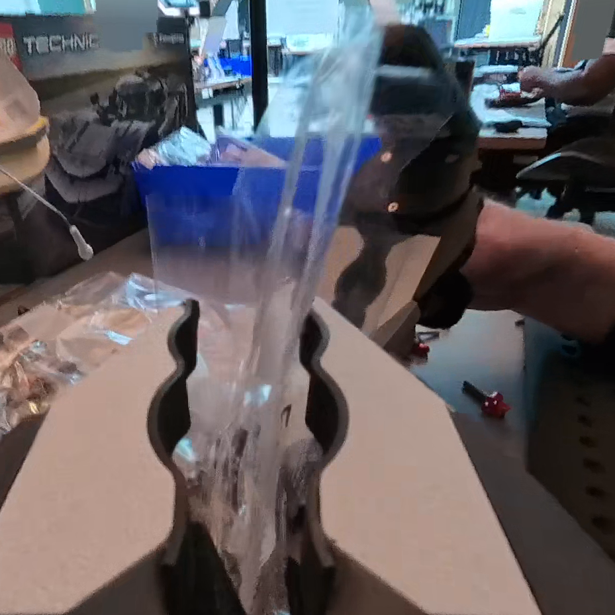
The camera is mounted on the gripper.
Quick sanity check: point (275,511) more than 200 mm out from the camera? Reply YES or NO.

NO

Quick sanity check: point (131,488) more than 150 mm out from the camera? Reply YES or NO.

NO

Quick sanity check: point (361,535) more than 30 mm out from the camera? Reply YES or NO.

YES

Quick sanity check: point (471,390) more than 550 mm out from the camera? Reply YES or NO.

NO

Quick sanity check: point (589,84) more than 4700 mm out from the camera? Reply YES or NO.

NO

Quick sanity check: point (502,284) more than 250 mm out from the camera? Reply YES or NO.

YES

